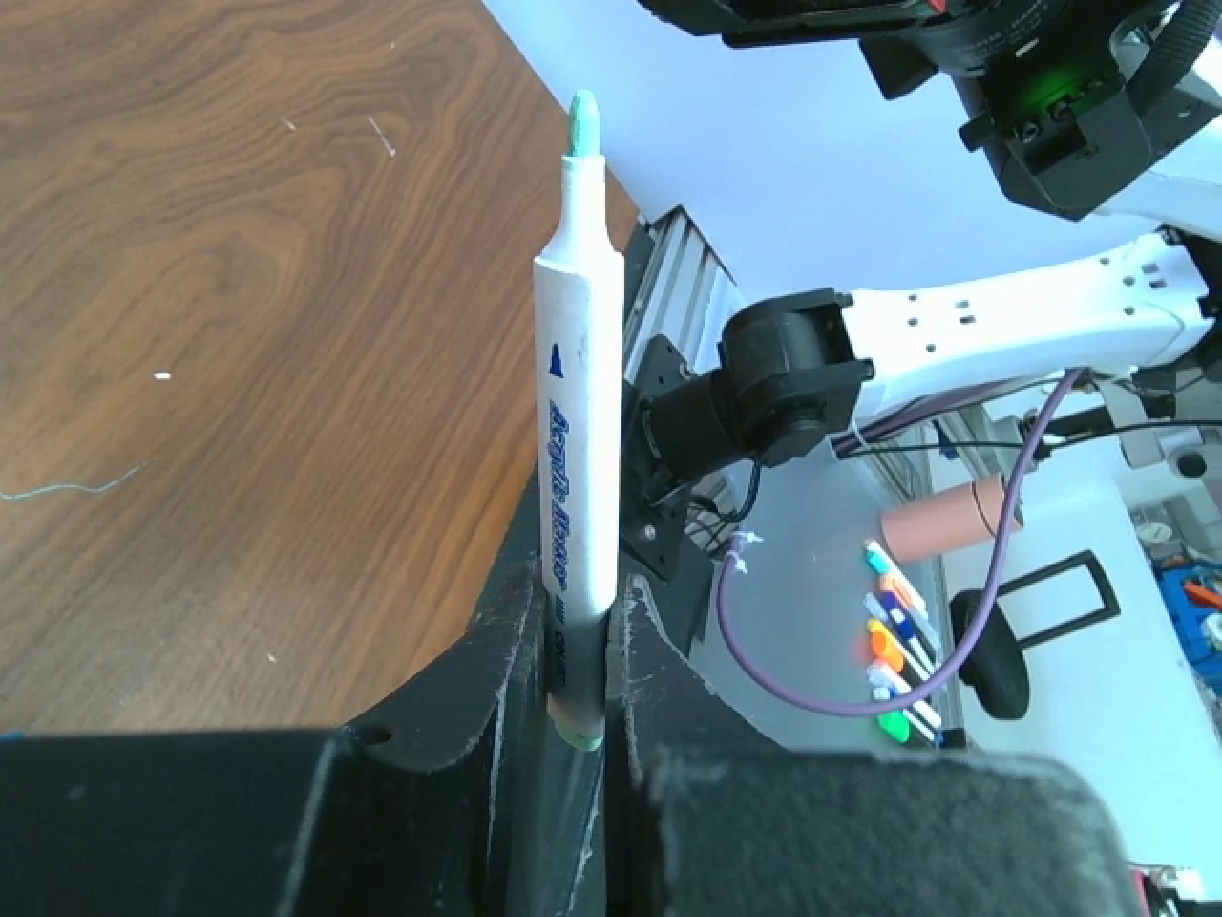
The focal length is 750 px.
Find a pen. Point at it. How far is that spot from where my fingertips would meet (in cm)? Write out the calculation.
Where the fingertips would meet: at (582, 587), depth ≈ 14.8 cm
Pen: at (579, 268), depth ≈ 9.6 cm
Ahead = object depth - fingertip depth = 9.6 - 14.8 = -5.2 cm
Right of the fingertips ≈ 0.2 cm
Down from the fingertips ≈ -5.0 cm
Total distance = sqrt(ahead^2 + right^2 + down^2) = sqrt((-5.2)^2 + 0.2^2 + (-5.0)^2) = 7.2 cm
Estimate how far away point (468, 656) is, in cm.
9.9
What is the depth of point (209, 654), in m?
0.25
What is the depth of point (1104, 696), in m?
2.13
